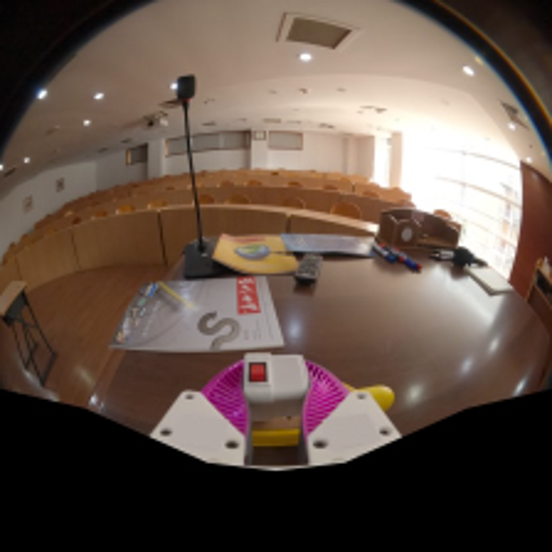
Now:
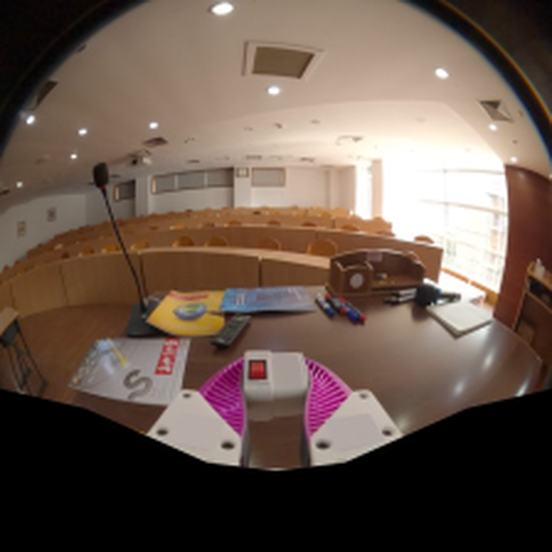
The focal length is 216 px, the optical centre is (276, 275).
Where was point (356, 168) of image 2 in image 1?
[375, 138]
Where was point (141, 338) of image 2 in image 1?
[205, 279]
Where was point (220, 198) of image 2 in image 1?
[235, 160]
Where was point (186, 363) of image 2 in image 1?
[272, 300]
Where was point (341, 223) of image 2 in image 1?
[361, 188]
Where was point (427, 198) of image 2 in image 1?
[445, 175]
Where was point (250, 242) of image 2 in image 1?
[271, 202]
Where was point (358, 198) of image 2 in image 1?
[376, 167]
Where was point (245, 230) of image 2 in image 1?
[266, 189]
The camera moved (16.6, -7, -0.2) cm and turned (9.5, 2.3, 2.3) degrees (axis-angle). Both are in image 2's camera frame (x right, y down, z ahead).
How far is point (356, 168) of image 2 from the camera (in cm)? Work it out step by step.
Same point in image 1: (375, 138)
Lens distortion: too large to triangulate
Estimated depth ≈ 588.4 cm
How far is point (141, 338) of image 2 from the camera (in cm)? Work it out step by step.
Same point in image 1: (205, 279)
Lens distortion: too large to triangulate
Estimated depth ≈ 45.0 cm
